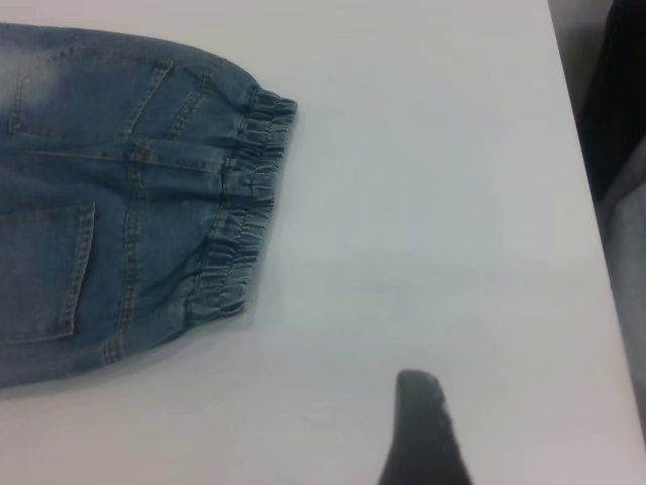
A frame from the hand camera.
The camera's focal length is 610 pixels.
**Question:** the depth at the surface at column 15, row 308 (cm)? Roughly is fine. Return JSON.
**Answer:** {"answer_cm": 45}

**Question:** Please report the distance between the lens and the surface at column 493, row 239. [cm] Roughly is fine. Return JSON.
**Answer:** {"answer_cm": 47}

**Question:** Compute the depth of the surface at column 476, row 161 in camera coordinates. [cm] Roughly is fine. Return JSON.
**Answer:** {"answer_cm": 51}

**Question:** Find the depth of the surface at column 346, row 197. [cm] Roughly is fine. Return JSON.
**Answer:** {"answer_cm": 50}

**Question:** Check which of the surface at column 428, row 160 and the surface at column 254, row 342 is farther from the camera. Return JSON.
**Answer:** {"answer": "surface at column 428, row 160"}

